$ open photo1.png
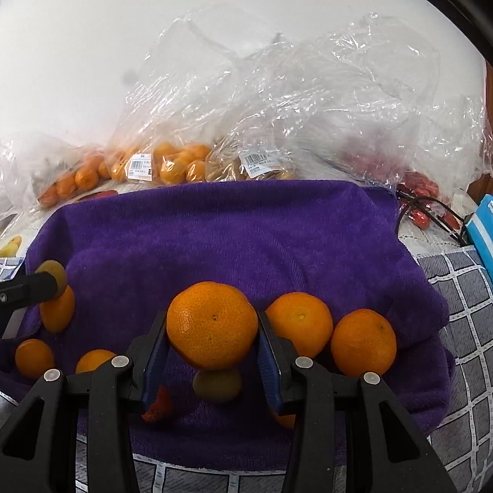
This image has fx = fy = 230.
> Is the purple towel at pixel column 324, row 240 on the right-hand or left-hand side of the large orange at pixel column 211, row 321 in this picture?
right
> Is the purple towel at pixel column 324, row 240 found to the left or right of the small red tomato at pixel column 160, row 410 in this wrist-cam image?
right
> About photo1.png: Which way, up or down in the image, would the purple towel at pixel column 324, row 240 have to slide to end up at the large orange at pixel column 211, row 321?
down
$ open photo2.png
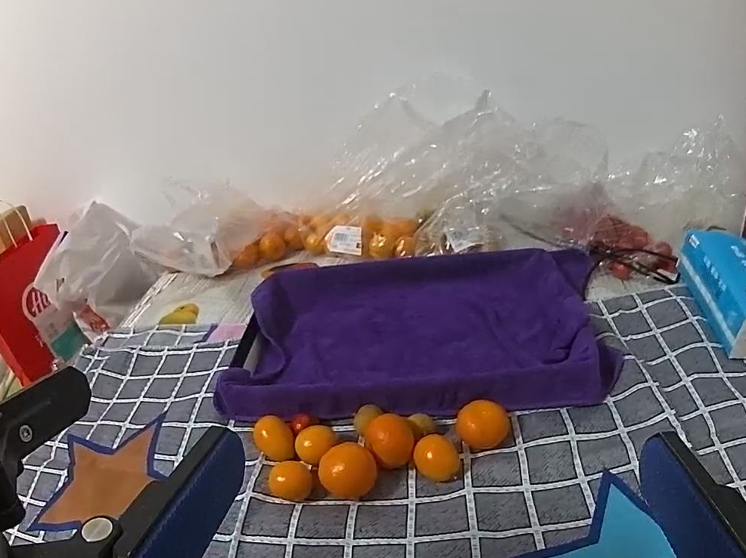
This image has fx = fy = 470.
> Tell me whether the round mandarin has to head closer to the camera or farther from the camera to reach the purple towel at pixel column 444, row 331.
farther
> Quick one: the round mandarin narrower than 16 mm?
Nope.
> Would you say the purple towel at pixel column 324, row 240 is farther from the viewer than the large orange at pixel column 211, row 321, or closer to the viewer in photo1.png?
farther
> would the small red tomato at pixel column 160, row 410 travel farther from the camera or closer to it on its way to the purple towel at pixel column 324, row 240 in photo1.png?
farther
